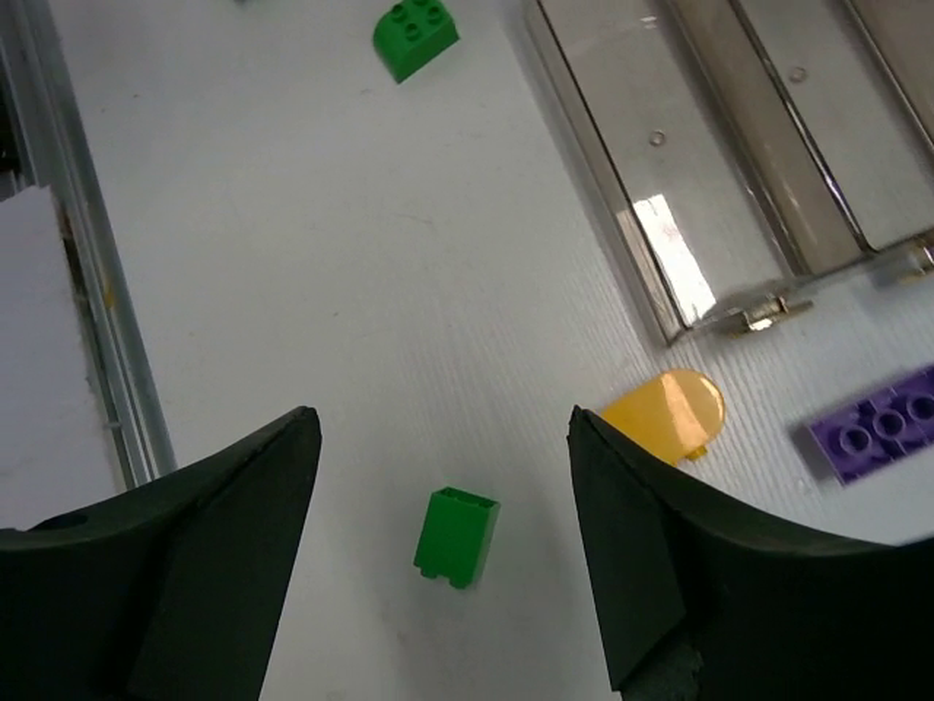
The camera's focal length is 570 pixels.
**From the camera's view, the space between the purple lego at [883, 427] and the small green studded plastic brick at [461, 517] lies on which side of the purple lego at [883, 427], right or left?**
left

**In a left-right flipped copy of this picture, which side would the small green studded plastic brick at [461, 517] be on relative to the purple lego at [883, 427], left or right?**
right

